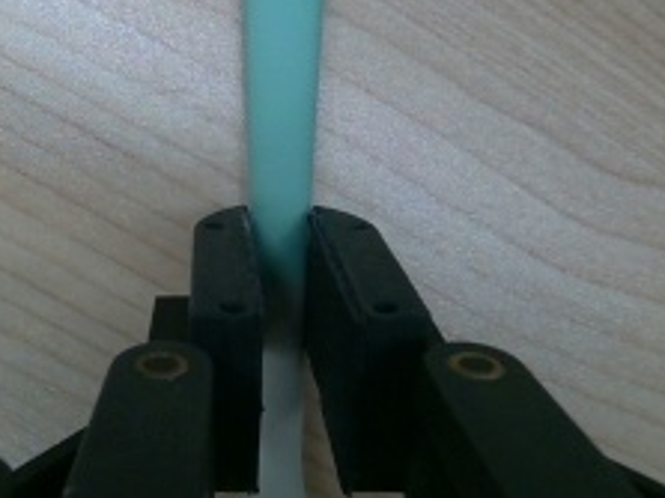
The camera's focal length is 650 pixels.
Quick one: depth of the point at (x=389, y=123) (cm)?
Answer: 11.3 cm
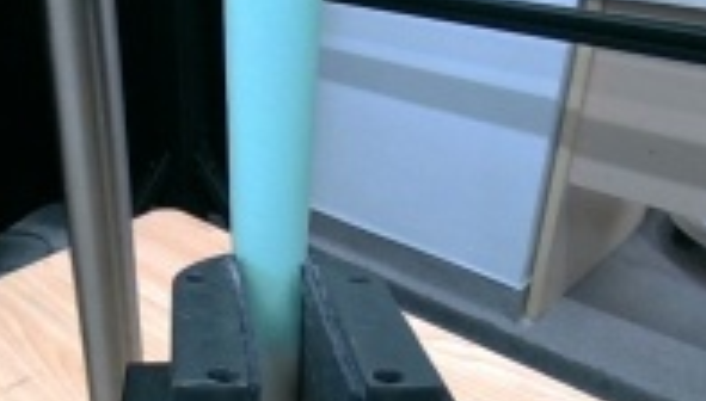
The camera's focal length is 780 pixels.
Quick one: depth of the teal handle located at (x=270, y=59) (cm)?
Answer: 8.7 cm
